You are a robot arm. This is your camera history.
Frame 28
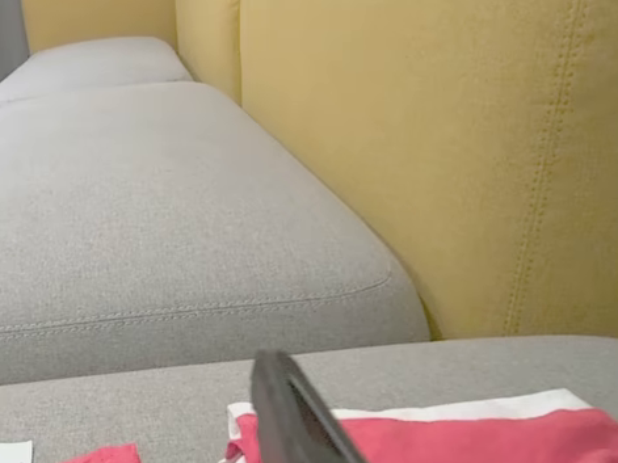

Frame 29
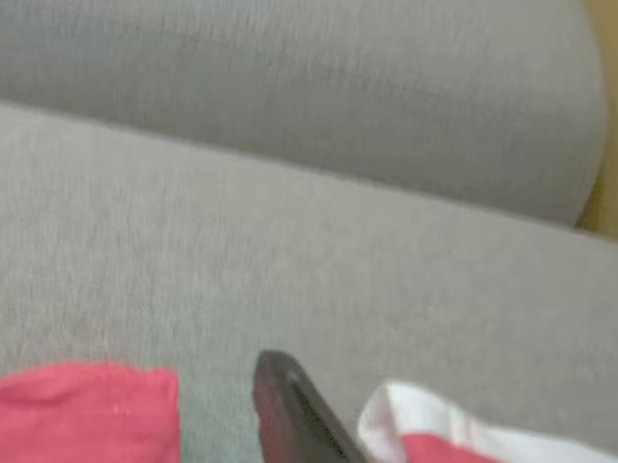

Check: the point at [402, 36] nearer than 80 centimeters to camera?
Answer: Yes.
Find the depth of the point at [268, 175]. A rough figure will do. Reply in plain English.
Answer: The point at [268, 175] sits about 27 centimeters away.
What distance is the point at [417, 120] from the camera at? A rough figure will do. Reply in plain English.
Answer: Roughly 40 centimeters from the viewpoint.
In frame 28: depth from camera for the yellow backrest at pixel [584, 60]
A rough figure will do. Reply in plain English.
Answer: Its depth is about 50 centimeters.
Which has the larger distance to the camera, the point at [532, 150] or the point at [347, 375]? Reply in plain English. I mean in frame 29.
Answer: The point at [532, 150] is further away.
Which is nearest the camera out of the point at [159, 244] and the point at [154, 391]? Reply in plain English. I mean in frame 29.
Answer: The nearer one is the point at [154, 391].
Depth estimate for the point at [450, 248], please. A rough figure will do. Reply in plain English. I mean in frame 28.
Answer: It's 61 centimeters away.
